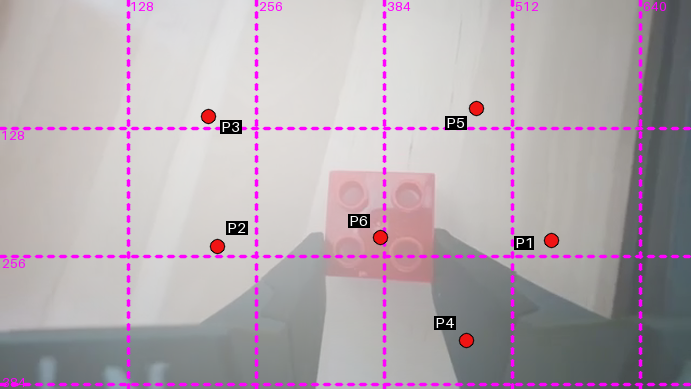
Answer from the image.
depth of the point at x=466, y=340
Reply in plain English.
Looks like 7.9 cm.
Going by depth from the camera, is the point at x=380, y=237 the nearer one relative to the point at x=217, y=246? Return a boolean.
true
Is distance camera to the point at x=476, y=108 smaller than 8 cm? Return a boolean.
false
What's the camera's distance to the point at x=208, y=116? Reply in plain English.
About 13.5 cm.
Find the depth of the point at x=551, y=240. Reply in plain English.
Its depth is about 10.8 cm.
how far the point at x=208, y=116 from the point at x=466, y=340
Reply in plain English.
roughly 11.8 cm
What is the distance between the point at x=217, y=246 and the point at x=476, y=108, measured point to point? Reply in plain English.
I'd say 10.4 cm.
